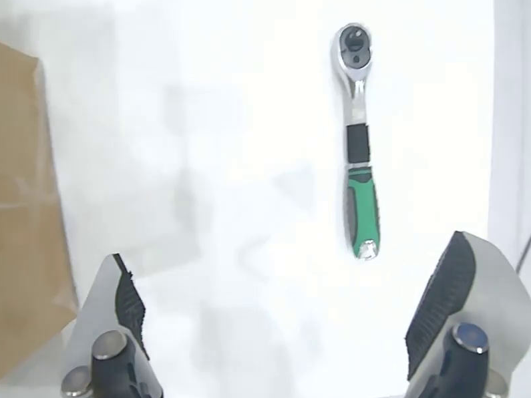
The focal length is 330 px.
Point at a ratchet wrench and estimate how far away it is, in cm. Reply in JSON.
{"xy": [352, 42], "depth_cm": 25.5}
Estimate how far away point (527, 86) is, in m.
0.968
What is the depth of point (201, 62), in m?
0.278
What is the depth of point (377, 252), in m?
0.303
